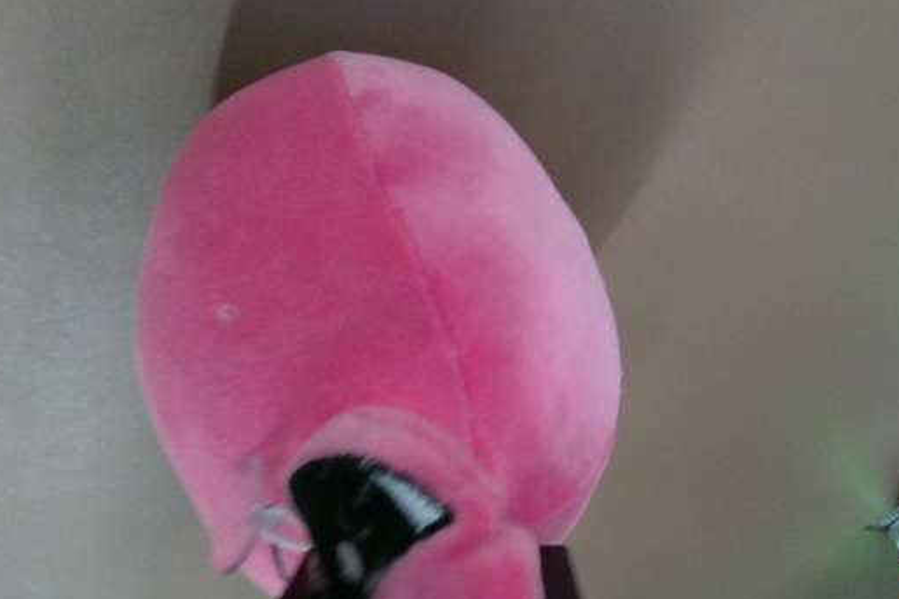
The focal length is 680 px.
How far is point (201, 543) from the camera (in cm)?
36.9
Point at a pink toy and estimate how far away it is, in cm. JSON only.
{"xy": [379, 343], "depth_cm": 15.2}
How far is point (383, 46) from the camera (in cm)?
22.3
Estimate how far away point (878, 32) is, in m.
0.258
